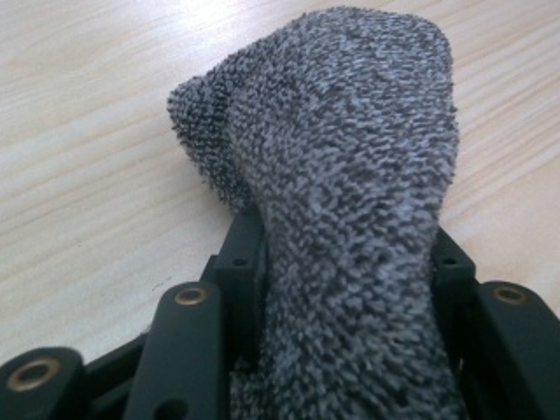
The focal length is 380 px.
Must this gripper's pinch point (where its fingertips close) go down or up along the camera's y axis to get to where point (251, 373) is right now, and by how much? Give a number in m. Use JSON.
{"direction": "down", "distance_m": 0.025}

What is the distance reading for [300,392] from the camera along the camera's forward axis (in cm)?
6.1

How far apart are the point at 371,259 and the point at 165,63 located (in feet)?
0.456

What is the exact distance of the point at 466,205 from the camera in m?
0.137

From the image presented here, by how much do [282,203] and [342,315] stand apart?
0.085 feet

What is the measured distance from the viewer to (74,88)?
15.6cm

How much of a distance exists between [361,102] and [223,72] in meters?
0.042

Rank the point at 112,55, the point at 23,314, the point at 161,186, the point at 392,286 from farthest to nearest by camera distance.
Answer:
the point at 112,55 → the point at 161,186 → the point at 23,314 → the point at 392,286

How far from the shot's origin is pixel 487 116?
156mm

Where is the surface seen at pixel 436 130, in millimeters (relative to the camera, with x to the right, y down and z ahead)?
(31, -16, 73)

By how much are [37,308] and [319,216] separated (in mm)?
99

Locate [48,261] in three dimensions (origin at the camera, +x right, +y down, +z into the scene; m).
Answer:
(-0.075, 0.017, 0.125)

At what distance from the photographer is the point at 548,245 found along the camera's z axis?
0.130 meters

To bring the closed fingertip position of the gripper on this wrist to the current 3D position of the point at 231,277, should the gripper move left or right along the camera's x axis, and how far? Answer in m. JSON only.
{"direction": "left", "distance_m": 0.023}

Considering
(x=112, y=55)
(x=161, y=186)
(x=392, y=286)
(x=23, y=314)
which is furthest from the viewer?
(x=112, y=55)

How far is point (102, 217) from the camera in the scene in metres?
0.132

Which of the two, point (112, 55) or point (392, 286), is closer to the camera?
point (392, 286)

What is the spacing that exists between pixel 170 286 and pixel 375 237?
0.080 meters

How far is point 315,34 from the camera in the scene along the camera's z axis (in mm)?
86

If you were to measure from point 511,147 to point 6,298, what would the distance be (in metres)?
0.188

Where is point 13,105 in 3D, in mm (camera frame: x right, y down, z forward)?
(-105, -41, 152)

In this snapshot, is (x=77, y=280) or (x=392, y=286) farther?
(x=77, y=280)

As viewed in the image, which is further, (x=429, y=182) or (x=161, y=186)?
(x=161, y=186)

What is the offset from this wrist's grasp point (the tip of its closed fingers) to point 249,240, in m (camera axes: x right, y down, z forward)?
(-0.020, -0.001, -0.027)

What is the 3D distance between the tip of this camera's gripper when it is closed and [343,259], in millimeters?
49

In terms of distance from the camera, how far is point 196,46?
169 mm

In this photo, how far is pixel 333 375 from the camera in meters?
0.059
